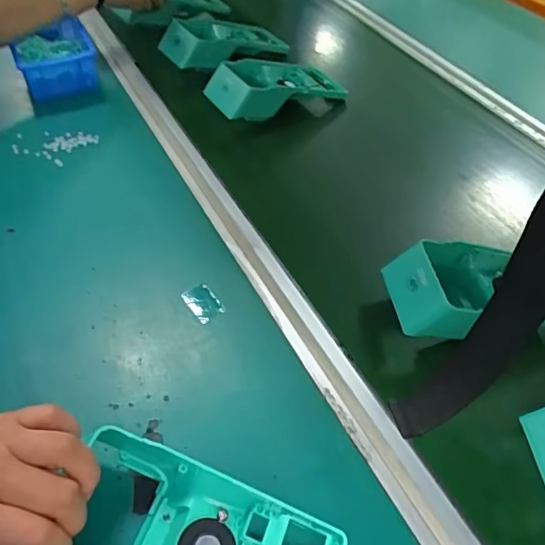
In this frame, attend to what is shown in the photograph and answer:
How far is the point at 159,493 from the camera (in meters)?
0.342

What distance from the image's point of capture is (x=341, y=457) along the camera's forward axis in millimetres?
370

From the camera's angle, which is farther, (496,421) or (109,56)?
(109,56)

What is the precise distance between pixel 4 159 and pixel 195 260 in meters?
0.284

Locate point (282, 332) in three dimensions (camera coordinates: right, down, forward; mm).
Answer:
(8, 51, 435)

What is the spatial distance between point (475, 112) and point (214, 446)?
67.3 cm

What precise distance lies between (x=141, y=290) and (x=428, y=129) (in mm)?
512

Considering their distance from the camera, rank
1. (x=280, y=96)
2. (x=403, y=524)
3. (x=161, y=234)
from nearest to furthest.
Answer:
1. (x=403, y=524)
2. (x=161, y=234)
3. (x=280, y=96)

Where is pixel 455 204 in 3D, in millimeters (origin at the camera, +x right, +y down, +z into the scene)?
(324, -120, 900)

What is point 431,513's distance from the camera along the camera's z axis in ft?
1.138

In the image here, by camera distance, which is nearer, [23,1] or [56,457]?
[56,457]

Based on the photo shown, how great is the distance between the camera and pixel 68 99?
0.666 m

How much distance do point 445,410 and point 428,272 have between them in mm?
184

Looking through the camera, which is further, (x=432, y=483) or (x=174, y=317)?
(x=174, y=317)

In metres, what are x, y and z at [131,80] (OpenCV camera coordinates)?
(-0.190, -0.258, 0.683)

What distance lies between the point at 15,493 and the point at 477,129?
0.781 metres

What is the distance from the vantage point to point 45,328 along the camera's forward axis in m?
0.447

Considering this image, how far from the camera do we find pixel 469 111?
78.8 cm

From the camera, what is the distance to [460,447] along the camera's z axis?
39.1cm

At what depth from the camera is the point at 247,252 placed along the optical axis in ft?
1.676

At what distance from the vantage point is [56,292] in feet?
1.592

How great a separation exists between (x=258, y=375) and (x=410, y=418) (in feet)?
0.555

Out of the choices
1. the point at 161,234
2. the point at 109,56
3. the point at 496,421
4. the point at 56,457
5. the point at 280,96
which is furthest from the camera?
the point at 109,56
